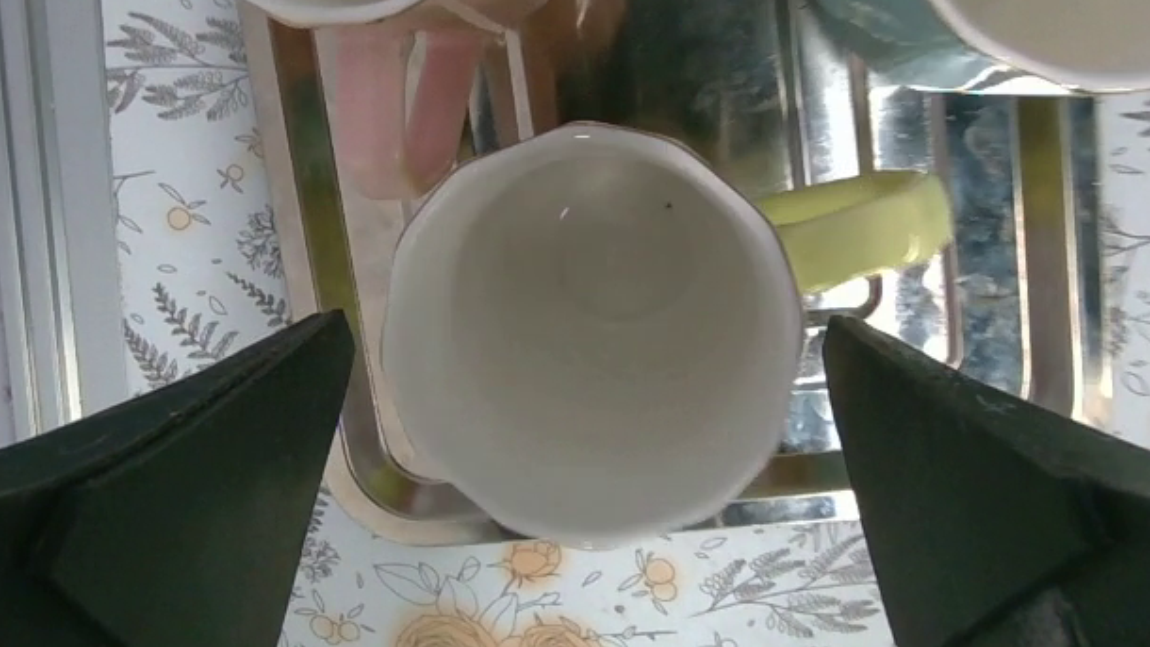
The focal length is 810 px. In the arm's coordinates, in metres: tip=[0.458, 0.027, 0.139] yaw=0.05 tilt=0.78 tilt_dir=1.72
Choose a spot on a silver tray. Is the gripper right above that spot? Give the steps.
Silver tray: at (1000, 221)
Where the gripper would land: (623, 252)
Error right in the image ≈ 0.119 m
Error up in the image ≈ 0.012 m
Image right, in the arm's axes = (cos(yaw), sin(yaw)) = (cos(0.05), sin(0.05)) = (0.999, 0.050)
Image up, in the arm's axes = (-sin(yaw), cos(yaw)) = (-0.050, 0.999)
Move = error right × image right + error up × image up = 0.119 × (0.999, 0.050) + 0.012 × (-0.050, 0.999) = (0.118, 0.018) m
New position = tip + move = (0.458, 0.027) + (0.118, 0.018) = (0.576, 0.045) m
Distance to move = √(0.118² + 0.018²) = 0.119 m
Lined up (within 0.02 m)? 0.119 ≥ 0.02, so no
